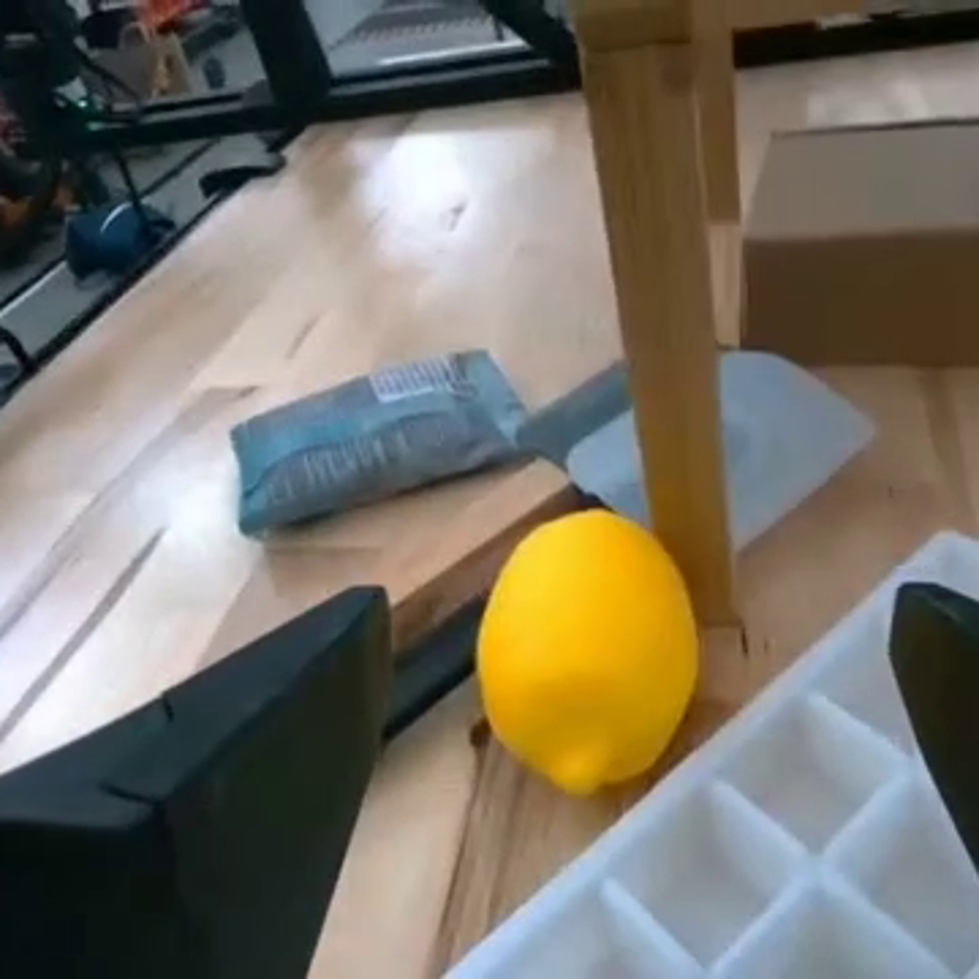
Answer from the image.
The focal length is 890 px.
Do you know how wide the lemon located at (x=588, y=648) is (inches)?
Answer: Around 2.0 inches, I'd say.
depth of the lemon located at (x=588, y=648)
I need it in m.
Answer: The camera is 0.182 metres from the lemon located at (x=588, y=648).
